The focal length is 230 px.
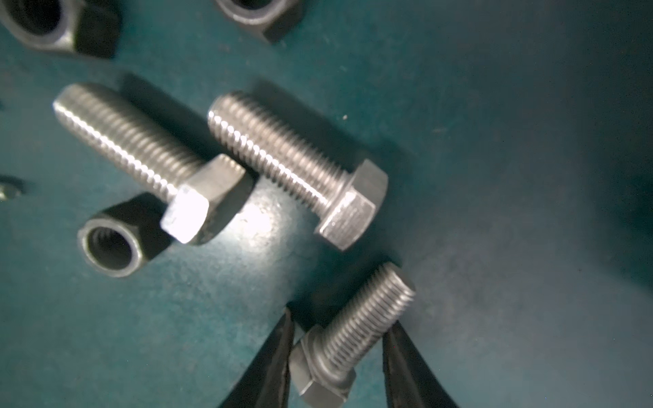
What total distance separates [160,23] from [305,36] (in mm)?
43

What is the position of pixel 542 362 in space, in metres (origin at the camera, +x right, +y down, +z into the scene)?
(0.090, 0.067, 0.099)

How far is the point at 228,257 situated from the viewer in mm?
88

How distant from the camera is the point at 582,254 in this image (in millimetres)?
84

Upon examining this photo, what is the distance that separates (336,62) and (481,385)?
0.139 meters

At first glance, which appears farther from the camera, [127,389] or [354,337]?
[127,389]

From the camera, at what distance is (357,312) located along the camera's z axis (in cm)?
7.5

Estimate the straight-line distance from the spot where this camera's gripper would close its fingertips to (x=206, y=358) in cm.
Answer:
6.0

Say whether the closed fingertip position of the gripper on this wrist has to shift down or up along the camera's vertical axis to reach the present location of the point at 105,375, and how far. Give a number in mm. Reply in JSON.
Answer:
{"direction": "down", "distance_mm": 27}

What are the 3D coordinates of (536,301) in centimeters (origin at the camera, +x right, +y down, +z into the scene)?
(7.9, 3.8, 9.0)

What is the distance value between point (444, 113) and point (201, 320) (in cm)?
12.0

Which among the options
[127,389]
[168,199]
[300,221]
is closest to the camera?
[168,199]

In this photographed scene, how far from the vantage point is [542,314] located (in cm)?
9.2

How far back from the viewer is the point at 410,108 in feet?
0.235

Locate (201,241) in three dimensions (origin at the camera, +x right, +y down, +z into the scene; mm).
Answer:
(-37, 12, 64)

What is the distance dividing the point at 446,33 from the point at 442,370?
0.400 feet

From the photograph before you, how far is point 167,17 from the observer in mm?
66

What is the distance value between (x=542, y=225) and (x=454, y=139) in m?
0.045

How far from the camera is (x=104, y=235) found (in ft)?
0.247

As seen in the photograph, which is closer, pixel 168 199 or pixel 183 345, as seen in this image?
pixel 168 199

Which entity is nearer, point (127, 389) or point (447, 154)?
point (447, 154)

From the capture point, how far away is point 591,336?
0.095 meters

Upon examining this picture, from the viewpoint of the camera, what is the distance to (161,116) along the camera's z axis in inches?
2.92

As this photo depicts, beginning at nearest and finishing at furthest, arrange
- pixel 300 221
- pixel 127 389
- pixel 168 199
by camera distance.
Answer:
pixel 168 199 < pixel 300 221 < pixel 127 389

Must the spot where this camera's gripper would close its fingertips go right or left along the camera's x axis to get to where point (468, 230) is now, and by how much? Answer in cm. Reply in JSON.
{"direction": "right", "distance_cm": 4.9}

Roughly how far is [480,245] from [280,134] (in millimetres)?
78

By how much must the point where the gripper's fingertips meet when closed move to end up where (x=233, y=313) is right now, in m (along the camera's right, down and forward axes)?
(-0.041, -0.005, 0.001)
